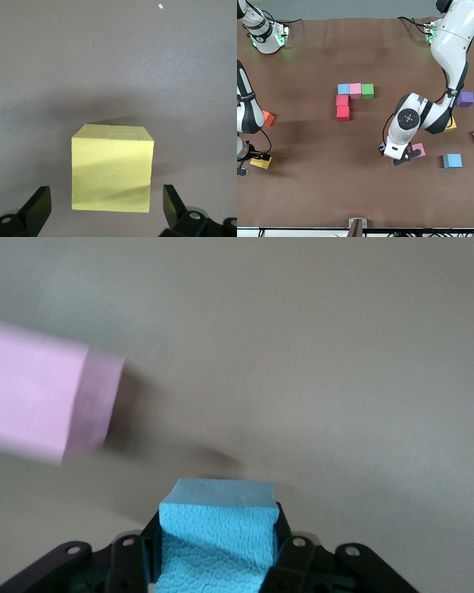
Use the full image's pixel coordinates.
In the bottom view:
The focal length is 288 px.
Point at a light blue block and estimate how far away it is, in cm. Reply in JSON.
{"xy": [218, 530], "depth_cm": 13.2}
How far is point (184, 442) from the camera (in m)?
0.21
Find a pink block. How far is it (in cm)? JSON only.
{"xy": [52, 404], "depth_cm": 15.2}
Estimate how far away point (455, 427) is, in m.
0.22
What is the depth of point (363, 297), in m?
0.21
